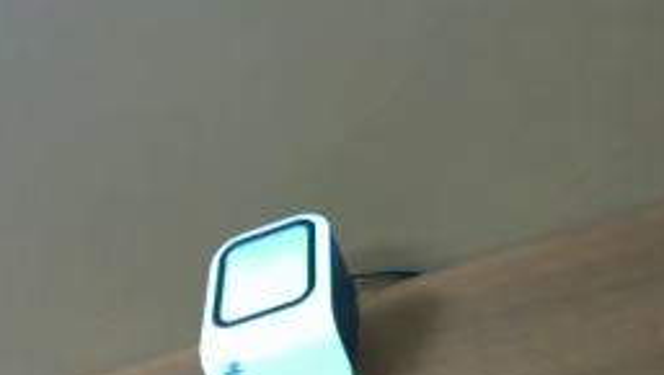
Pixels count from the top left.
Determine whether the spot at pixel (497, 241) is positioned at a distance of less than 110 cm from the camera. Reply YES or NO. YES.
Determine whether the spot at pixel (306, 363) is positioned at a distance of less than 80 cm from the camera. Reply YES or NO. YES.
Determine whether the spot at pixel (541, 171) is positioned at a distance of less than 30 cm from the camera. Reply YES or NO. NO.
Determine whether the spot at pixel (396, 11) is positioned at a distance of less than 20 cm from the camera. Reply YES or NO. NO.
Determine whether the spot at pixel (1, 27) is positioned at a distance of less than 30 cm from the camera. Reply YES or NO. NO.
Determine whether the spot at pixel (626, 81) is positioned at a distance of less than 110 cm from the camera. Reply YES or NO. YES.
